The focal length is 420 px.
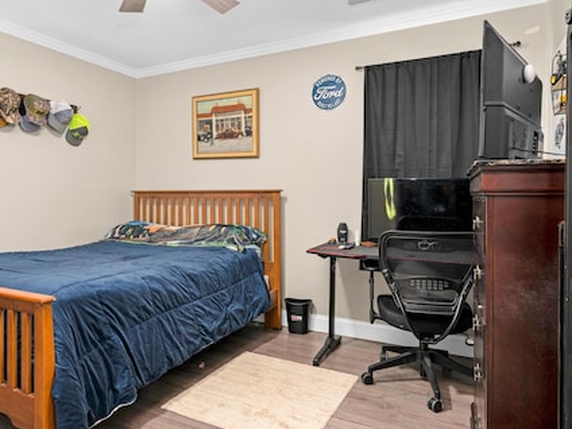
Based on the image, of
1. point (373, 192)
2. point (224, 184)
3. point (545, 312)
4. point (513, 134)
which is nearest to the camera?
point (545, 312)

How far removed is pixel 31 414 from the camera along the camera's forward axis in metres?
1.65

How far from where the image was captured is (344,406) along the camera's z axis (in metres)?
2.44

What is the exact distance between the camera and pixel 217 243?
345cm

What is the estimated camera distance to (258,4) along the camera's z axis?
302 cm

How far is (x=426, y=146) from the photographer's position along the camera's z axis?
10.9 feet

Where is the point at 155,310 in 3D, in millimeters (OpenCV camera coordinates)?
(-711, 523, 2260)

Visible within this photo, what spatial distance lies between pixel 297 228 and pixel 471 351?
5.24ft

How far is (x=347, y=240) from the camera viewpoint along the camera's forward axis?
3.53 meters

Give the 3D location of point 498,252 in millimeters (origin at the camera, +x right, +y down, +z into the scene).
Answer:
(565, 102, 1213)

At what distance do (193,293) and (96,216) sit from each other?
78.2 inches

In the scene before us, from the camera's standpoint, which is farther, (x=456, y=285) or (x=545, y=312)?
(x=456, y=285)

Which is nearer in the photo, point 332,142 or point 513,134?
point 513,134

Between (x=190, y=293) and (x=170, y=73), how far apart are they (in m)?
2.68

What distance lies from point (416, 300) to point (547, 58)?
1.89 metres

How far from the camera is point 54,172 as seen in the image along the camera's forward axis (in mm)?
3581

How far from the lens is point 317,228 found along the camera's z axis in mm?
3714

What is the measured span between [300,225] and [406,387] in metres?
1.56

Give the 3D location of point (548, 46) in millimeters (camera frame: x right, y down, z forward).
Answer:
(1719, -1115, 2968)

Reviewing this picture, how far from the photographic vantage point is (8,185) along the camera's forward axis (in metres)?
3.20

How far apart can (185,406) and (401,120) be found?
2.52 metres

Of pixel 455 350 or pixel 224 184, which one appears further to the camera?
pixel 224 184

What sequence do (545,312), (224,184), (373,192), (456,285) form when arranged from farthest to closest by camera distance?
1. (224,184)
2. (373,192)
3. (456,285)
4. (545,312)
